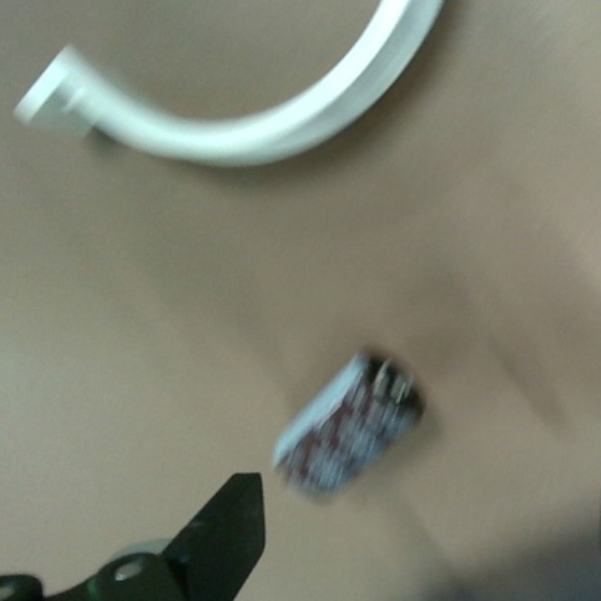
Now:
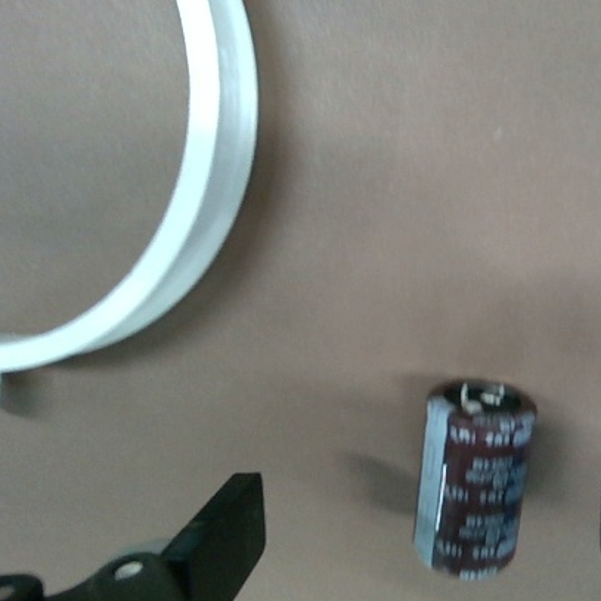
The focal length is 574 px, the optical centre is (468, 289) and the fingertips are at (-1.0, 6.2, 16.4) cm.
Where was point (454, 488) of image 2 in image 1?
[325, 431]
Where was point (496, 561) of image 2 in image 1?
[317, 499]
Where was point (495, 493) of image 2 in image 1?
[347, 457]
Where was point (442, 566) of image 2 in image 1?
[282, 471]
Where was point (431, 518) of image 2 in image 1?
[297, 438]
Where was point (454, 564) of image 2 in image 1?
[289, 477]
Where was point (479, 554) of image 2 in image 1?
[309, 485]
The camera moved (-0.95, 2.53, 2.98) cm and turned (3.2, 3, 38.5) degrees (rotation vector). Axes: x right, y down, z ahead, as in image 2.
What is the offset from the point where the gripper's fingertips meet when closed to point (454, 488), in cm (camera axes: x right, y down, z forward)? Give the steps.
In image 1: (325, 431)
Lens distortion: small
Without the rotation = (325, 431) rotated by (-3.2, -3, -38.5) degrees = (426, 535)
Parallax in y = 535 - 488 = 47 px
Pixels from centre = 535 - 289 = 246 px
Depth = (focal length × move down - pixels from centre × move ahead) / parallax = (574 × 2.53 - 246 × 2.98) / 47 = (1452.22 - 733.08) / 47 = 719.14 / 47 = 15.3 cm
Right of the camera = (x - centre x) × depth / focal length = (454 - 468) × 15.3 / 574 = -0.4 cm
Down from the camera = (y - centre y) × depth / focal length = (488 - 289) × 15.3 / 574 = 5.3 cm
Offset = (right, down, depth) - fingertips = (-0.4, 5.3, 15.3) - (-1.0, 6.2, 16.4) = (0.6, -0.9, -1.1) cm
Between the fingers? yes
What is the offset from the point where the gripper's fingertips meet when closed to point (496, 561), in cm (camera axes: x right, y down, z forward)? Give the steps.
In image 1: (317, 499)
Lens distortion: small
Without the rotation = (317, 499) rotated by (-3.2, -3, -38.5) degrees = (463, 596)
Parallax in y = 596 - 561 = 35 px
Pixels from centre = 596 - 289 = 307 px
Depth = (focal length × move down - pixels from centre × move ahead) / parallax = (574 × 2.53 - 307 × 2.98) / 35 = (1452.22 - 914.86) / 35 = 537.36 / 35 = 15.4 cm
Right of the camera = (x - centre x) × depth / focal length = (496 - 468) × 15.4 / 574 = 0.8 cm
Down from the camera = (y - centre y) × depth / focal length = (561 - 289) × 15.4 / 574 = 7.3 cm
Offset = (right, down, depth) - fingertips = (0.8, 7.3, 15.4) - (-1.0, 6.2, 16.4) = (1.8, 1.1, -1.0) cm
Between the fingers? maybe
